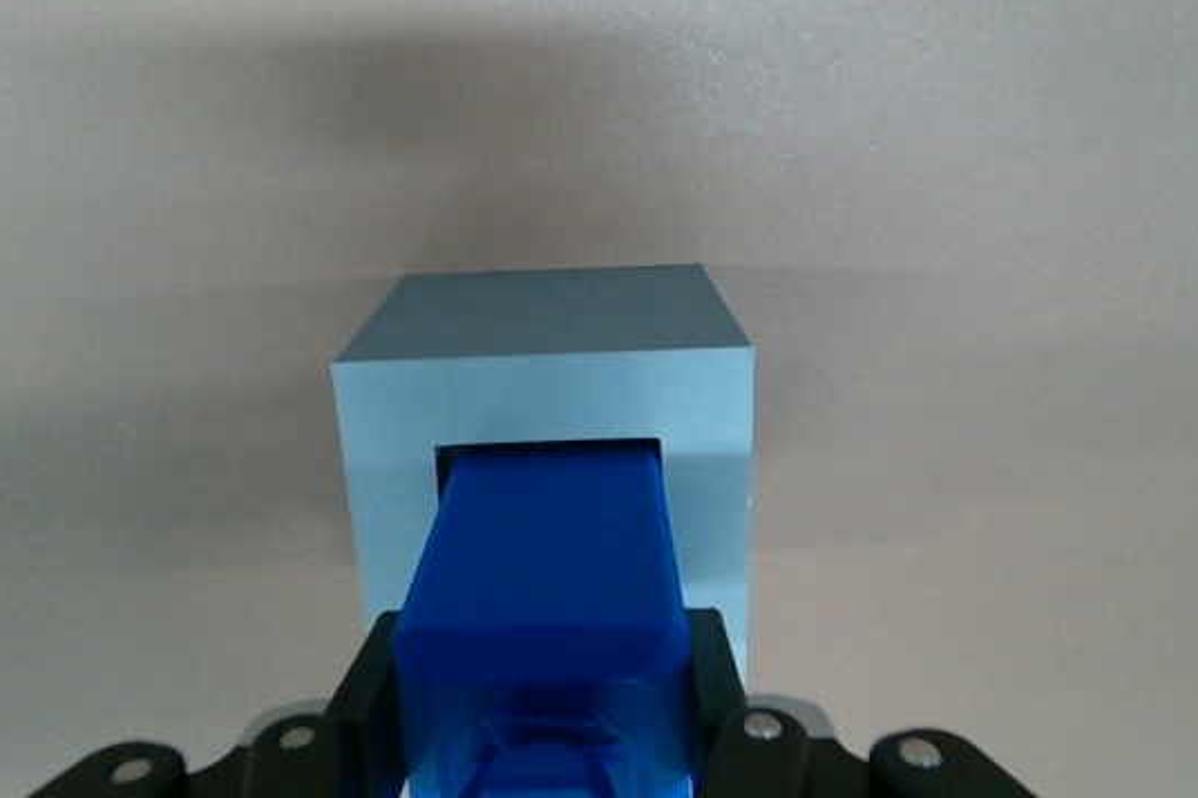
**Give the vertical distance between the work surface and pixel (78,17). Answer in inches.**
Its height is 0.0 inches.

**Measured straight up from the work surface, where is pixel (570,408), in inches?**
It's 3.1 inches up.

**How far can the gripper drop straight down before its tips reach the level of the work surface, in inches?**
The drop is 4.7 inches.

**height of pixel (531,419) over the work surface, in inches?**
Its height is 3.1 inches.

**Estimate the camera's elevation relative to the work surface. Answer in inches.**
The camera is at 10.0 inches.

